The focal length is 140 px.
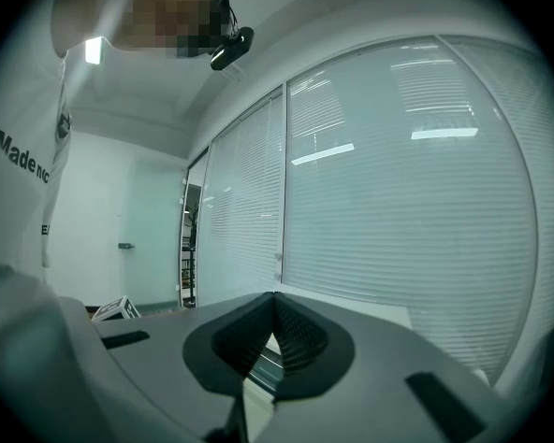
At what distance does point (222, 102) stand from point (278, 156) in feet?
5.27

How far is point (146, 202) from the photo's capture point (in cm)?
155.2

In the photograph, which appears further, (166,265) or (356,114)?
(166,265)

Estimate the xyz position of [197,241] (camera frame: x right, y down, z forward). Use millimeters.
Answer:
(-810, 203, 1321)

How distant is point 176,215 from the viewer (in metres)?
1.88

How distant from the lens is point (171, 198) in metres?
1.83

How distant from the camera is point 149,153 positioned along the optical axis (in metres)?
1.56

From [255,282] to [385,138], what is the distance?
91.2 centimetres

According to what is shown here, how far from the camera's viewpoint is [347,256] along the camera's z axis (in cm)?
47.7

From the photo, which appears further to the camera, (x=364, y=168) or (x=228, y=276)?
(x=228, y=276)

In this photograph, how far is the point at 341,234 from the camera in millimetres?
503

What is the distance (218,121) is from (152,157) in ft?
4.00

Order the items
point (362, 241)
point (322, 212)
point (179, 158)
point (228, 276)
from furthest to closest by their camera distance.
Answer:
point (179, 158)
point (228, 276)
point (322, 212)
point (362, 241)

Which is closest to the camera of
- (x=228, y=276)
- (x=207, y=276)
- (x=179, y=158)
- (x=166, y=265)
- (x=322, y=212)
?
(x=322, y=212)

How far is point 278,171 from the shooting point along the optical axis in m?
0.74

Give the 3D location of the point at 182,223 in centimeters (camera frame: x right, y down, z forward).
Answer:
(-145.8, 2.7, 192.1)

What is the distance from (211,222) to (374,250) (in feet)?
3.85

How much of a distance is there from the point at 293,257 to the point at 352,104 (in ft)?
2.51

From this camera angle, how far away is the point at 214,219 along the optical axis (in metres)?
1.14

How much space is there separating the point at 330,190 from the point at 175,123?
282.6 cm

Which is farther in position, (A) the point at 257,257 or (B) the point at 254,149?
(B) the point at 254,149

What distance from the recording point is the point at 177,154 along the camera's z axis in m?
1.90

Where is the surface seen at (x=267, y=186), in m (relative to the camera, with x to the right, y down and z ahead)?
(-0.055, -0.199, 0.785)
